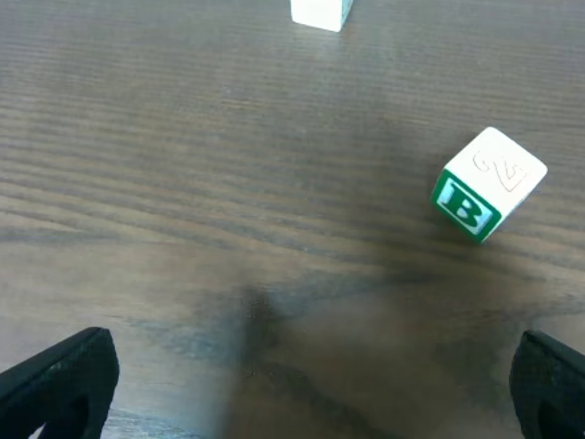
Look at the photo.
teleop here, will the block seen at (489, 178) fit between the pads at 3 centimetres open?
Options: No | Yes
No
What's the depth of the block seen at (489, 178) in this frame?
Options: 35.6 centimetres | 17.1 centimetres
17.1 centimetres
